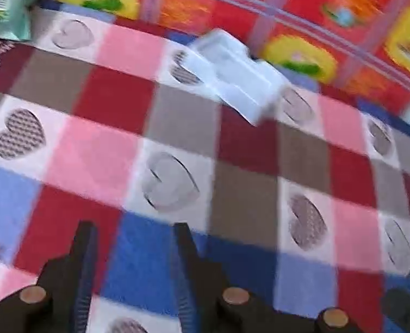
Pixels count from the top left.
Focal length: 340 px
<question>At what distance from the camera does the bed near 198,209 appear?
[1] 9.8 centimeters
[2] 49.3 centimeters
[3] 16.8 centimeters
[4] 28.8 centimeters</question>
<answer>[4]</answer>
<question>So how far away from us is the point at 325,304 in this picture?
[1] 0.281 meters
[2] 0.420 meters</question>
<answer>[1]</answer>
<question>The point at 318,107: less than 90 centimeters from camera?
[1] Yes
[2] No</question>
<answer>[1]</answer>
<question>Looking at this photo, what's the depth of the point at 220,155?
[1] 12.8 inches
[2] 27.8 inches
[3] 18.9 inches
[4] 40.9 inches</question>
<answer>[1]</answer>
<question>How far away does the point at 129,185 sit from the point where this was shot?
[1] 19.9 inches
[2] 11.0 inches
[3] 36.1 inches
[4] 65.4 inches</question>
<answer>[2]</answer>
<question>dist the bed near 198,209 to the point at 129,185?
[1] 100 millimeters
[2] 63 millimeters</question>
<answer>[2]</answer>
